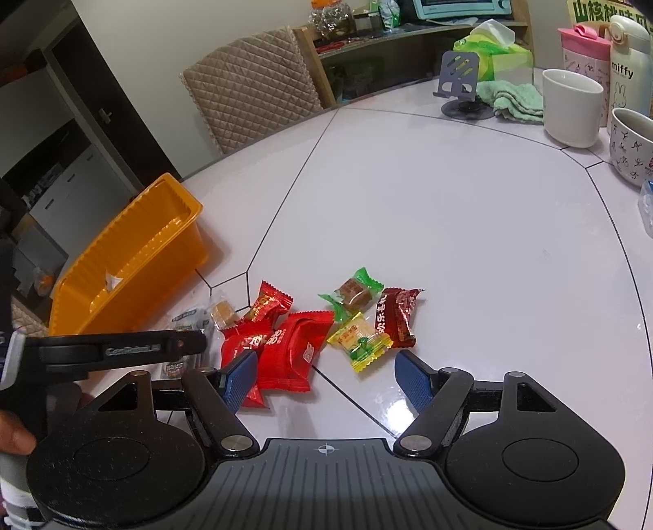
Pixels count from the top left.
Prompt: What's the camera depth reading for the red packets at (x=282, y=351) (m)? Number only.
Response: 0.200

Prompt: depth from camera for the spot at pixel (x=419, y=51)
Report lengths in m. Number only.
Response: 1.053

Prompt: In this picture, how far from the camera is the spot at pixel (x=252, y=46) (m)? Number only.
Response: 0.806

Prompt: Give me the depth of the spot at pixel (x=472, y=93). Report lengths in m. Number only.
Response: 0.318

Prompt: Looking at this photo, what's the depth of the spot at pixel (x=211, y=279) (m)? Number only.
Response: 0.320

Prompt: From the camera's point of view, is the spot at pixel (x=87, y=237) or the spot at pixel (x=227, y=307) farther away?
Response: spot at pixel (x=87, y=237)

